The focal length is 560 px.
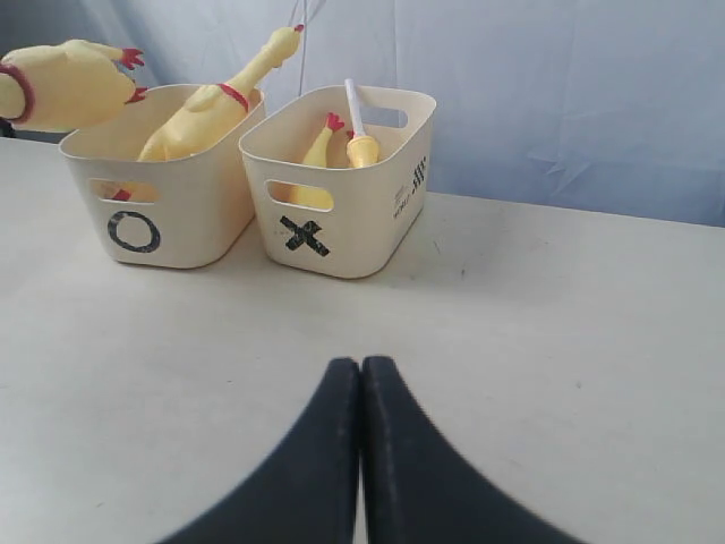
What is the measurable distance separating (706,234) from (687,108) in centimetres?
18.1

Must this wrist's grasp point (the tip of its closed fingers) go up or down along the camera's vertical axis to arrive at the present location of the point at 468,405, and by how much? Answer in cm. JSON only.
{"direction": "down", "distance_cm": 10.3}

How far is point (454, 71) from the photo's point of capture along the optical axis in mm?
826

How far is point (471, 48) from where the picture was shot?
799mm

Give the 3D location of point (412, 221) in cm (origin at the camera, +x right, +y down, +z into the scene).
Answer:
(6.8, -3.4, 72.5)

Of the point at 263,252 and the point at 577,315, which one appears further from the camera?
the point at 263,252

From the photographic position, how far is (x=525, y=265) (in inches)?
25.44

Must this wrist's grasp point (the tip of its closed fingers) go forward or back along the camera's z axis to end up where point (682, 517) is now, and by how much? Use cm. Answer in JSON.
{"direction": "forward", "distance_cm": 27.1}

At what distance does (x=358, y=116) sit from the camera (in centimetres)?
73.5

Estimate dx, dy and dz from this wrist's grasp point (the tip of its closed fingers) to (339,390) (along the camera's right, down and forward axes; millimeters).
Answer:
(-3, -7, -21)

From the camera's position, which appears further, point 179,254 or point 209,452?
point 179,254

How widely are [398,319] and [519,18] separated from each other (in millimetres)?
457

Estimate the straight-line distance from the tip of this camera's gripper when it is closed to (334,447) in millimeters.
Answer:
39

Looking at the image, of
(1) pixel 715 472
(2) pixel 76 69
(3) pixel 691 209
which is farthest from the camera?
(3) pixel 691 209

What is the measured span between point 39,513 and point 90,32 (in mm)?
949

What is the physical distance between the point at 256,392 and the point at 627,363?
0.338m

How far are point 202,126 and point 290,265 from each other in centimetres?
21.0

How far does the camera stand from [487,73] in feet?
2.663

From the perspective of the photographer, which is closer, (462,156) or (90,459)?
(90,459)

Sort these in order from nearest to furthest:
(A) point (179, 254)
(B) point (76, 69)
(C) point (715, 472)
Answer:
(C) point (715, 472)
(B) point (76, 69)
(A) point (179, 254)

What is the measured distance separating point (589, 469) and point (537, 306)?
192 mm

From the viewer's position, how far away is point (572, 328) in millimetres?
555

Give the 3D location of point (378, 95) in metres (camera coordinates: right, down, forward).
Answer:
(0.024, -0.202, 0.744)

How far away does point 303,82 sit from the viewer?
3.069 feet

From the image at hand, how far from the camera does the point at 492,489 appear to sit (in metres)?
0.071

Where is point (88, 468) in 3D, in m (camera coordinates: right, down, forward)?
(-0.214, 0.174, 0.444)

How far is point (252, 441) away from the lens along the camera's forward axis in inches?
18.07
